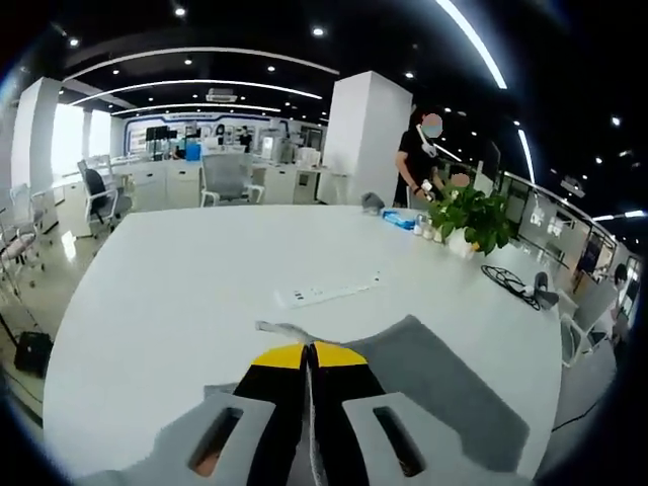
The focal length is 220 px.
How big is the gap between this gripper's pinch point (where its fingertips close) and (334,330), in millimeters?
226

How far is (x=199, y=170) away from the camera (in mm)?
2052

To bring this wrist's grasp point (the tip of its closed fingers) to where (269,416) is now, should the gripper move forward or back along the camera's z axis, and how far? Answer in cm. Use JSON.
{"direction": "back", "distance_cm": 7.6}

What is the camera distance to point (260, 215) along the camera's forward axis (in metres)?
0.789

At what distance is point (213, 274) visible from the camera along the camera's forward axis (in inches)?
16.09

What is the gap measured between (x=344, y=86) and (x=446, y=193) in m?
3.618

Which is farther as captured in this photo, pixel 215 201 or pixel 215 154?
pixel 215 154

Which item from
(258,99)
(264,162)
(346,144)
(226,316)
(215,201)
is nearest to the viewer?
(226,316)

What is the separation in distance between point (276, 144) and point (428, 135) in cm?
247.4

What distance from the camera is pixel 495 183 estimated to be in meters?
1.467

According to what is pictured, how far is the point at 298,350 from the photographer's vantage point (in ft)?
0.327

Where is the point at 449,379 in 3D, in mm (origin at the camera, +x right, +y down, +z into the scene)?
(206, 208, 240)

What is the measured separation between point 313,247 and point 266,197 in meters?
2.161

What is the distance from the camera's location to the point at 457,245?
2.512 ft

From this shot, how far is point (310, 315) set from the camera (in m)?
0.356

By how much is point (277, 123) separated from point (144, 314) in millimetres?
6914

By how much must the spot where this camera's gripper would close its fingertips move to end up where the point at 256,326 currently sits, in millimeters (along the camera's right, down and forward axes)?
(-92, 75, 185)

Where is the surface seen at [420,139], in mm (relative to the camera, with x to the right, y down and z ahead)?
(854, -885, 1469)

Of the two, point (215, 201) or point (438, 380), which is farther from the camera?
point (215, 201)

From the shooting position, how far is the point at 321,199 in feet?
13.577

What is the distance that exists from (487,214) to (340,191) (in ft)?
9.863

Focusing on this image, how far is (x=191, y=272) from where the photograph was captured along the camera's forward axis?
39.8 centimetres

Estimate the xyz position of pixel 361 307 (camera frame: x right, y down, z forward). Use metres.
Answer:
(0.085, 0.118, 0.396)

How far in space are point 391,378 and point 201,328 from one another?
0.290m

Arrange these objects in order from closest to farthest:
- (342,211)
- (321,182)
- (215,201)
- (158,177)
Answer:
(342,211)
(215,201)
(158,177)
(321,182)

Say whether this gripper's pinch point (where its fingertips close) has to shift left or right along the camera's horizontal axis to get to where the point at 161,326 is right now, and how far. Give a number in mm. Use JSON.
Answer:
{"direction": "left", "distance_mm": 243}
